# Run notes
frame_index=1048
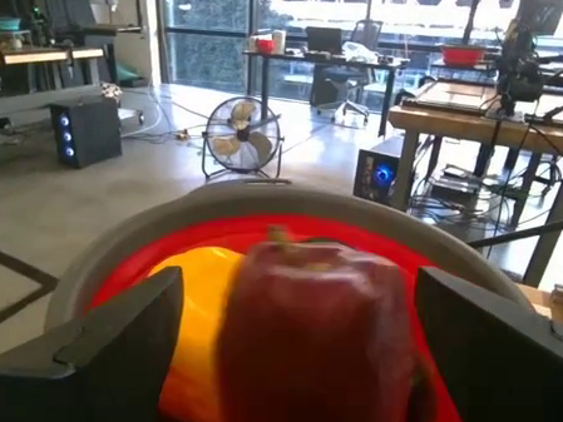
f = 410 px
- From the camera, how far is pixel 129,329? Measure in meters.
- Approximately 0.07 meters.
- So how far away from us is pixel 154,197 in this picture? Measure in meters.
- Maybe 2.60 meters.
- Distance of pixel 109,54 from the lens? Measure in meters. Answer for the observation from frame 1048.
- 3.45 meters or so.
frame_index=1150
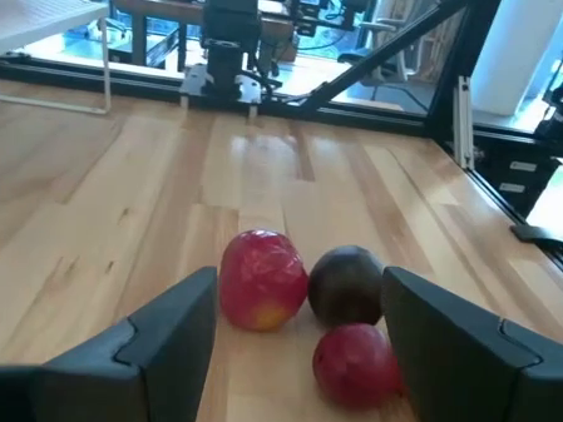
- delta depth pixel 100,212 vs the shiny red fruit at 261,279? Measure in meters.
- Around 0.11 meters deeper.
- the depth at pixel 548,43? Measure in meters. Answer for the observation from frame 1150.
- It's about 3.53 meters away.
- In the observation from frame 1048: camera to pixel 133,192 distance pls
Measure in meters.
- About 2.65 meters from the camera.
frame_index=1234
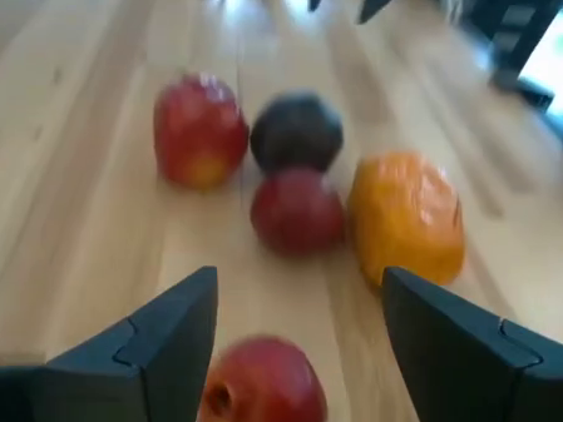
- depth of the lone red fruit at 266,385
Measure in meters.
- Roughly 0.13 meters from the viewpoint.
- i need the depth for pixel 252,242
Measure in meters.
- Roughly 0.23 meters from the viewpoint.
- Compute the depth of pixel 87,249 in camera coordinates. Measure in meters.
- 0.21 meters or so.
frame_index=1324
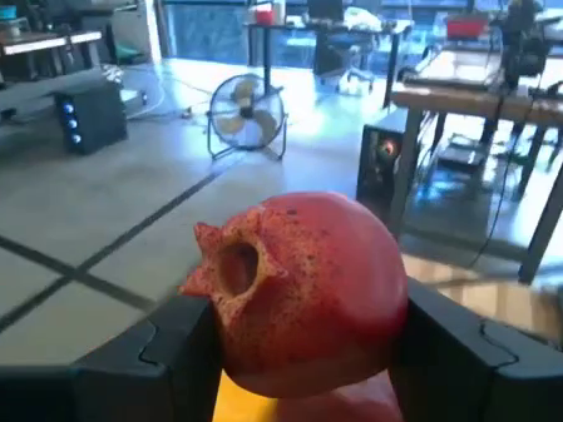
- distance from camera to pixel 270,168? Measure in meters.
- It's roughly 2.77 meters from the lens.
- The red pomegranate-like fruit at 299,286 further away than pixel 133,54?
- No
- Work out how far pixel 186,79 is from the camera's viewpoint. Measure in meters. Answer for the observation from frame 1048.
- It's roughly 5.05 meters from the lens.
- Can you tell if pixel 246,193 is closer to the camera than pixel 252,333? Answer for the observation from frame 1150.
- No
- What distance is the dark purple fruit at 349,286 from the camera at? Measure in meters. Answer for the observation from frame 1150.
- It's roughly 0.26 meters from the lens.
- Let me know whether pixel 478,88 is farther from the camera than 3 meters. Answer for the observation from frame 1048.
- No
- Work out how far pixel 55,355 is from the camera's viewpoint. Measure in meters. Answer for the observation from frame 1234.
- Roughly 0.17 meters.
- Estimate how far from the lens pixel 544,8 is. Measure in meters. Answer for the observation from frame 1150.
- 3.40 meters.
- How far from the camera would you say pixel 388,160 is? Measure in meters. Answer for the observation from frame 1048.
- The camera is 2.15 meters from pixel 388,160.
